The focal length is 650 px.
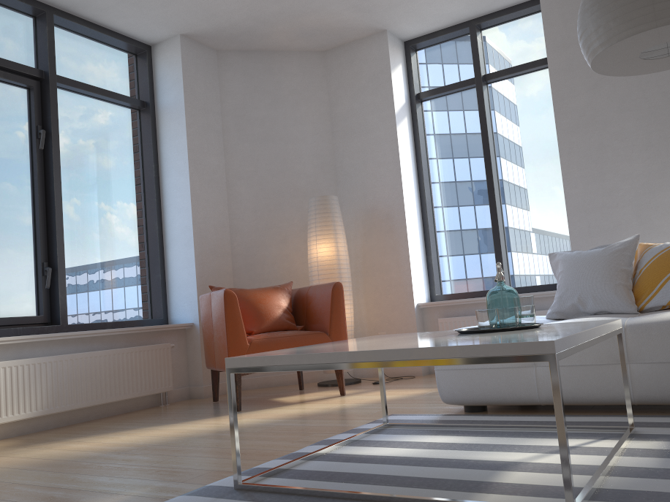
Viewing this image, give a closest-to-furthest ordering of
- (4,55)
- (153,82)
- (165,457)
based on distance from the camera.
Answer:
1. (165,457)
2. (4,55)
3. (153,82)

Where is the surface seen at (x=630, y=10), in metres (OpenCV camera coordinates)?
(1.05, -0.86, 2.33)

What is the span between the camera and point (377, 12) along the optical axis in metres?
5.32

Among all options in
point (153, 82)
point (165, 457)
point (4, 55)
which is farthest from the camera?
point (153, 82)

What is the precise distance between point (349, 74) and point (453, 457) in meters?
4.25

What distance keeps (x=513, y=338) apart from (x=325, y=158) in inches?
166

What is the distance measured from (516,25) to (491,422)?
384 cm

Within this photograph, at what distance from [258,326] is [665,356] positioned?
261 centimetres

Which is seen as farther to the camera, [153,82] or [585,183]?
[153,82]

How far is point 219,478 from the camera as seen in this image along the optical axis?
2367 mm

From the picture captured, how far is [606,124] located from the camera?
185 inches

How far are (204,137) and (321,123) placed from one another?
109 centimetres

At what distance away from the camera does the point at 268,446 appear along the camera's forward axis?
291 cm

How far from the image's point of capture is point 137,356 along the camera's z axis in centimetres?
464

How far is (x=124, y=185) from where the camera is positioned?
5.29m

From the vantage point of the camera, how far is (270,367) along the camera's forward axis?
2.09m

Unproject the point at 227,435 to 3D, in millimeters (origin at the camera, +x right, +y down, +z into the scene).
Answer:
(-546, 939, 3299)

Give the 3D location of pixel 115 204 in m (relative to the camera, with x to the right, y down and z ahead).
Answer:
(-1.76, -0.37, 5.18)

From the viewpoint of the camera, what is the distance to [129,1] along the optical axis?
4.80 meters

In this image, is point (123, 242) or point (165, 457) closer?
point (165, 457)

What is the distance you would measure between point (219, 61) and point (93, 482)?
418 centimetres

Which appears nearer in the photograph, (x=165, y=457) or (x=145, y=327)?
(x=165, y=457)

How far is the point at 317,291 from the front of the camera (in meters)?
4.73
